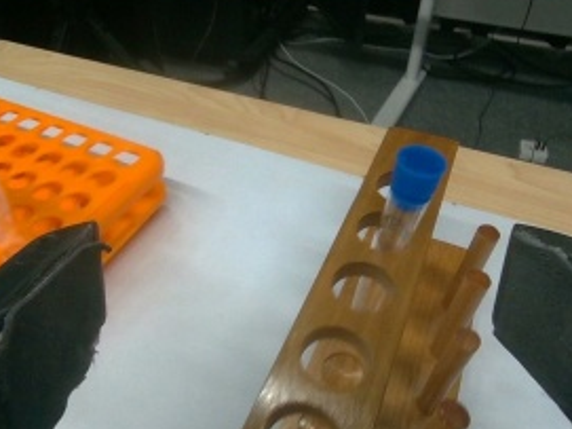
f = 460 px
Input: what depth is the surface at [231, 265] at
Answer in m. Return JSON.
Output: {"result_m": 0.28}
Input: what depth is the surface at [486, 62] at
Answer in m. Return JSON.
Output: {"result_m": 1.80}
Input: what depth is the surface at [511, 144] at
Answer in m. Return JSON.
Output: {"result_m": 1.44}
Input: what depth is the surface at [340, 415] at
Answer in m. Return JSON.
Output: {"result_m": 0.13}
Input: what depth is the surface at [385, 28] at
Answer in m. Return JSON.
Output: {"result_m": 2.05}
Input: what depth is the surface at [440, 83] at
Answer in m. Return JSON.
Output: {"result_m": 1.69}
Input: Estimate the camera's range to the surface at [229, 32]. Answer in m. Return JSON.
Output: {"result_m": 1.58}
